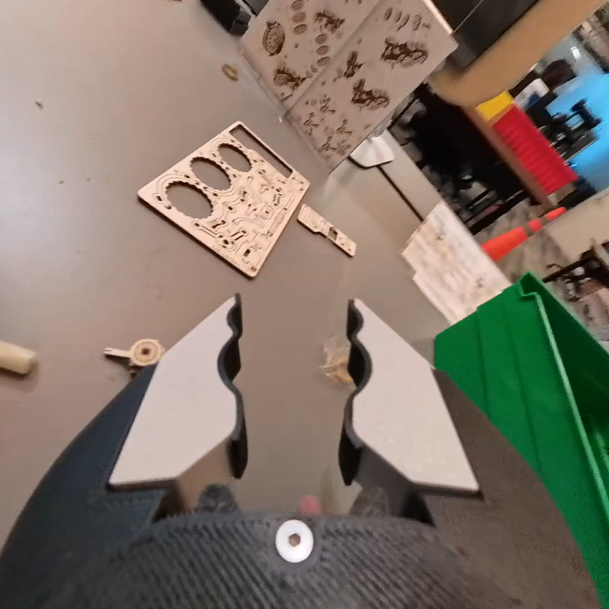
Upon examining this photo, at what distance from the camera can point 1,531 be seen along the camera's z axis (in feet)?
0.315

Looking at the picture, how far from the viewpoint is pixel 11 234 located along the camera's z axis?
14.7 cm

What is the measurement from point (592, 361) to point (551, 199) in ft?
4.949

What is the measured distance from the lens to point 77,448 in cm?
6.4

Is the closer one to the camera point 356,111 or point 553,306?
point 553,306

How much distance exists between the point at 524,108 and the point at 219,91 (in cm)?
198.3

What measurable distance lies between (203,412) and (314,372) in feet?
0.469

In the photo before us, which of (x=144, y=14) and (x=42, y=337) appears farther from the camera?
(x=144, y=14)

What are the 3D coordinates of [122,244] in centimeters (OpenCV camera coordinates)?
(-10.5, -3.4, 17.8)

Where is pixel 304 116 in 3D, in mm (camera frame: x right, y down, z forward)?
(-2, -218, 382)

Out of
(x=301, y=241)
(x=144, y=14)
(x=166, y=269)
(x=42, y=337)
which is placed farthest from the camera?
(x=144, y=14)

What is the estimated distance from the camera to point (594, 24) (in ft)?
14.219

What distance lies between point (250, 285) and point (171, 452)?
162mm

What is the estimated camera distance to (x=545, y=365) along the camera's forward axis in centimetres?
20.6

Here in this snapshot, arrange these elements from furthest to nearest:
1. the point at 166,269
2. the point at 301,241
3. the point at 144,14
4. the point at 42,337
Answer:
1. the point at 144,14
2. the point at 301,241
3. the point at 166,269
4. the point at 42,337

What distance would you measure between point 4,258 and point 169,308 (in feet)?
0.241

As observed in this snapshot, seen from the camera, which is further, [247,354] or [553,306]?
[553,306]

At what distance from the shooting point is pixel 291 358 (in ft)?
0.679

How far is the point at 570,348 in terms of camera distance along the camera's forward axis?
12.14 inches

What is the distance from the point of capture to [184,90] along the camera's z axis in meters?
0.292

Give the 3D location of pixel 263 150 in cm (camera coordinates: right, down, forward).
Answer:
(-4.3, -15.2, 32.2)

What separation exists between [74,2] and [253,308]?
293 mm

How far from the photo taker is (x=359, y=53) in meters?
0.353
